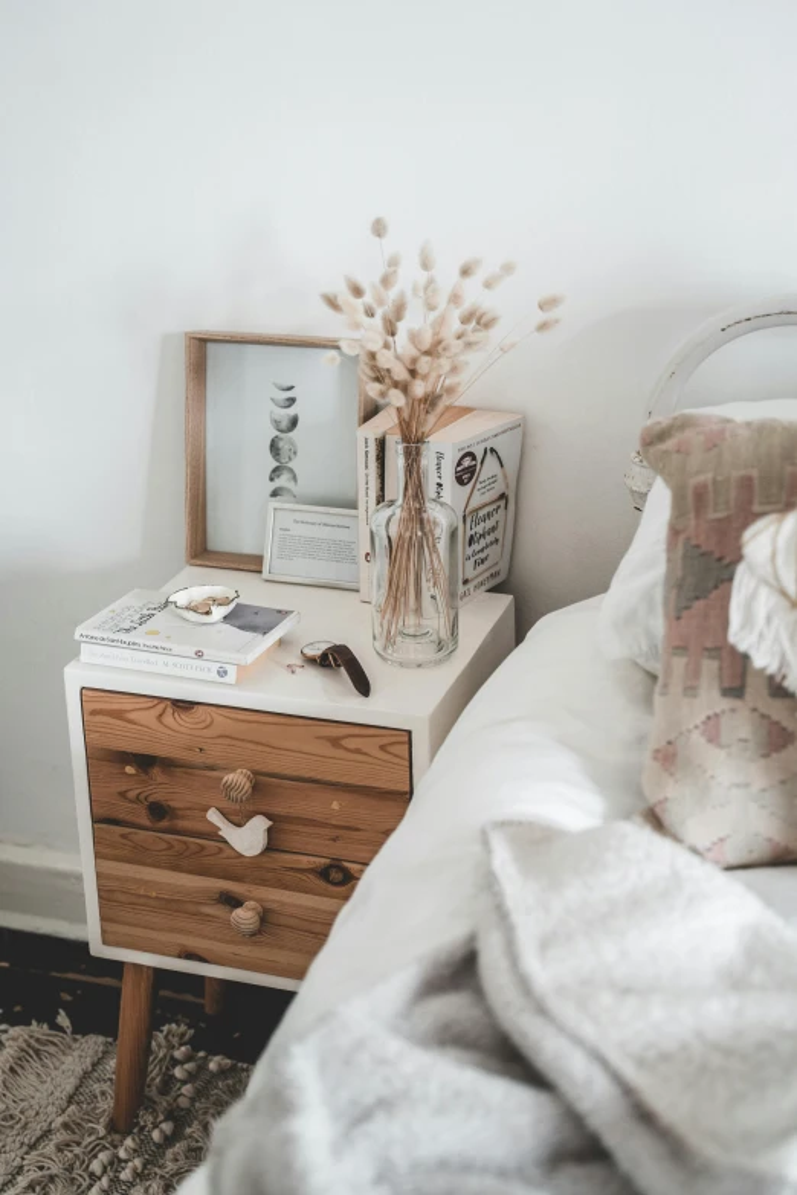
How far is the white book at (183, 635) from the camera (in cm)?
134.3
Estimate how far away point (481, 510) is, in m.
1.47
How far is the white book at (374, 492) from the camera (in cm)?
146.6
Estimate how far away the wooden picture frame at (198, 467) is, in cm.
160.5
